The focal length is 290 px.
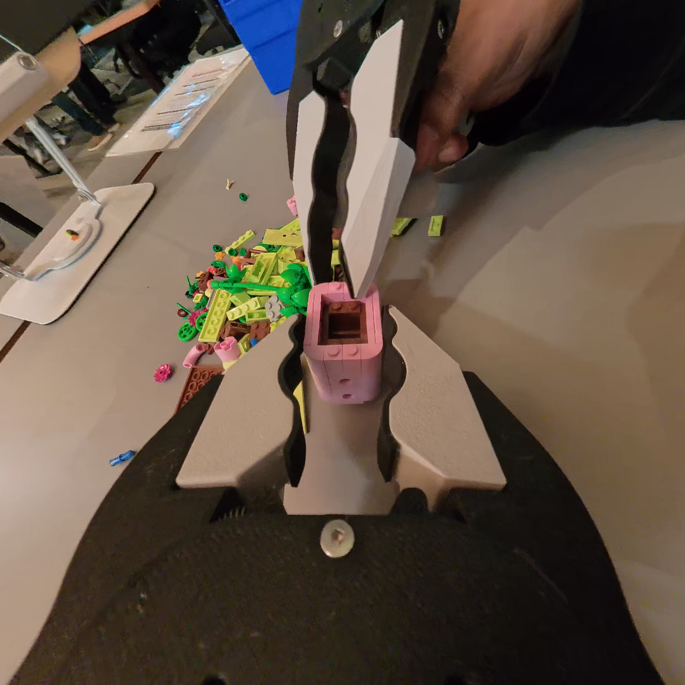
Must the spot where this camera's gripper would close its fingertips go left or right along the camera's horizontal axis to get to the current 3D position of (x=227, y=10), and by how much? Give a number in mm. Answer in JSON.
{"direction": "left", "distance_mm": 129}

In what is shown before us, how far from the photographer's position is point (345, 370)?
12.9 cm

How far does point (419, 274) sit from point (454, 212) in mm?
58

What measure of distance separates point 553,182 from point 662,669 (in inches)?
9.38

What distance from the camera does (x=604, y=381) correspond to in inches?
5.31

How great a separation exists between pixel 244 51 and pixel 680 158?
67.0 cm

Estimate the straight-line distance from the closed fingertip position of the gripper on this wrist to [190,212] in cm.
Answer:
28.7

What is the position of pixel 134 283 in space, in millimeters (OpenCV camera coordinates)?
(-220, -62, 304)

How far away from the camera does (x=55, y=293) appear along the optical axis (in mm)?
345

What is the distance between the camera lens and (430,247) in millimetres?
201

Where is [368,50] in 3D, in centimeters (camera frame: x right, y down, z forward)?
(1.2, -13.0, 12.8)

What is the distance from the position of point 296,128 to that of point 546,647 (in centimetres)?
20.3

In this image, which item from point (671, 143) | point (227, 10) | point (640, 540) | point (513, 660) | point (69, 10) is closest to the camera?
point (513, 660)

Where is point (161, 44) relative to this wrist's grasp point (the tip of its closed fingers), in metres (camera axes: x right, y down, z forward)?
(-1.181, -1.928, 1.718)

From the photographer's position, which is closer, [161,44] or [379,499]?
[379,499]

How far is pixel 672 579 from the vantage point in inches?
4.06

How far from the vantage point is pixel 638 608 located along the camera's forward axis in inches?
4.04

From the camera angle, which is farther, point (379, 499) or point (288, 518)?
point (379, 499)

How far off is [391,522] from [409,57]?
145mm

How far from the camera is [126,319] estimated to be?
281 mm

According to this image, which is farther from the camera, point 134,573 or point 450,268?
point 450,268

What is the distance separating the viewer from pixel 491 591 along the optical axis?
0.044 metres

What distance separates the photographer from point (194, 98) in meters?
0.503

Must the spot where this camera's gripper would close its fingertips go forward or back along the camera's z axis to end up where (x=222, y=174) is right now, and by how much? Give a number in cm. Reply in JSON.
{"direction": "forward", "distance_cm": 19.7}

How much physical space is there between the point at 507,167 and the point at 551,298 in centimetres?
11.5

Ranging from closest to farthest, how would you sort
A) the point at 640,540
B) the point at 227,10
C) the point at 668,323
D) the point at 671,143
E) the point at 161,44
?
1. the point at 640,540
2. the point at 668,323
3. the point at 671,143
4. the point at 227,10
5. the point at 161,44

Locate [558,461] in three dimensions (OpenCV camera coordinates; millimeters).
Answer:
(96, 53, 128)
